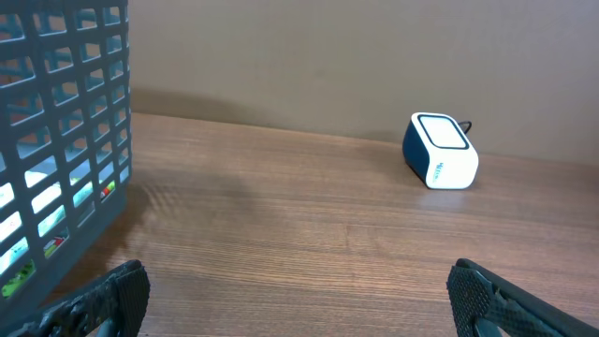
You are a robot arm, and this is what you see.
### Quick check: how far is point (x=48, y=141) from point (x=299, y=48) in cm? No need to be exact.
42

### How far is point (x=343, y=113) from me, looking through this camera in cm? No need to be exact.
61

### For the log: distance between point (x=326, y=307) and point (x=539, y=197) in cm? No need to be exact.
45

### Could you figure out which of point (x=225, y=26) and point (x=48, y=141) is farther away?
point (x=225, y=26)

